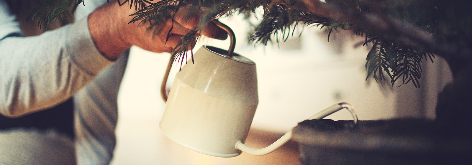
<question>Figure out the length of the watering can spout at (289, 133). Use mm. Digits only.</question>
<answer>141</answer>
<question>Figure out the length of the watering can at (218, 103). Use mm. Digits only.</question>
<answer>262</answer>
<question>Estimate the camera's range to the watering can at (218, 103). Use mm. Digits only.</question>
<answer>373</answer>
